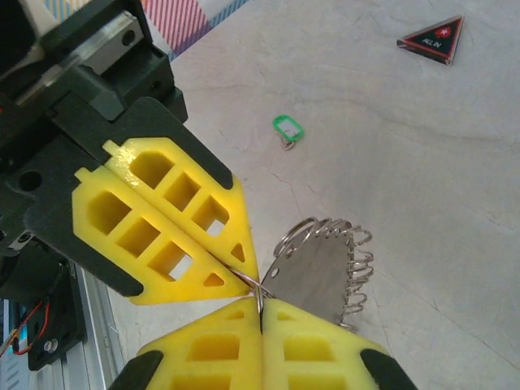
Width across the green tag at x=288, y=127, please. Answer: About 2.5 cm.
